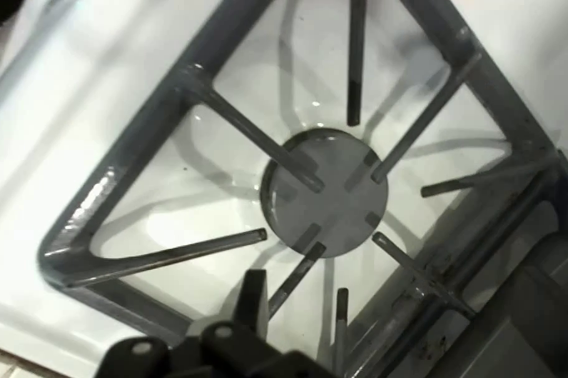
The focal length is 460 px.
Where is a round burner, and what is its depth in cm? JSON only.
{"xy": [333, 217], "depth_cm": 29.2}
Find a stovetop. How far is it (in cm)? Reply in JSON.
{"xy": [302, 149], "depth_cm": 27.3}
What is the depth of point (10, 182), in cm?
22.6
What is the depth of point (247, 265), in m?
0.316
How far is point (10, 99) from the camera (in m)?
0.217
